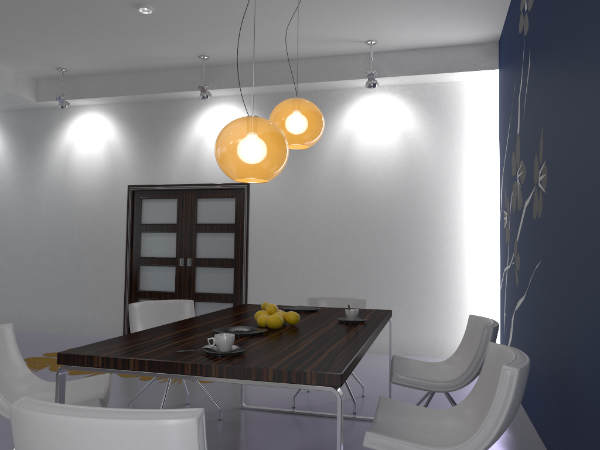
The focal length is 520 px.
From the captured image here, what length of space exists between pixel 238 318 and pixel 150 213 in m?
4.28

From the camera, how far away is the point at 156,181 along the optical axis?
698cm

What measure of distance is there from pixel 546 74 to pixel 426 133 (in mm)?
2924

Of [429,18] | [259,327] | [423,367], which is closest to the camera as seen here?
[259,327]

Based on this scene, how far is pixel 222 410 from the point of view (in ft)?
12.7

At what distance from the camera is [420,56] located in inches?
231

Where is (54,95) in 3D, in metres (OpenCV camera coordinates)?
(-3.35, -1.77, 7.10)

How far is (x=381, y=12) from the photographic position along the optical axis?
4.99 meters

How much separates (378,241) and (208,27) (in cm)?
303

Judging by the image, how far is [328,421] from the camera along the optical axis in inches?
144

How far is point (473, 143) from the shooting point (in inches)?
235

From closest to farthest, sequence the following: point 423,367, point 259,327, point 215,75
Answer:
point 259,327, point 423,367, point 215,75

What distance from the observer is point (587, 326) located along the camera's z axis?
2.32 meters

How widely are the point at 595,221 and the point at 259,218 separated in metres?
4.70

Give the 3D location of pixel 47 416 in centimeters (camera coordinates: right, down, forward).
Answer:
(-60, 45, 123)

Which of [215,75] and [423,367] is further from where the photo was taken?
[215,75]

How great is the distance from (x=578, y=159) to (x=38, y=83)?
702 cm

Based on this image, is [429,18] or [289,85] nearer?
[429,18]

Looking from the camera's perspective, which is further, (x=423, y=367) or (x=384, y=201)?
(x=384, y=201)

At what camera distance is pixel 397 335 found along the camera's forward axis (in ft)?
19.9

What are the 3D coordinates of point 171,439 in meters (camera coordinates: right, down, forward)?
(-0.30, 0.50, 1.22)

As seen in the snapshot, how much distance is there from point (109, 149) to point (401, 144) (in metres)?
3.97

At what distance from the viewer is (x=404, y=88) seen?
6.20 m
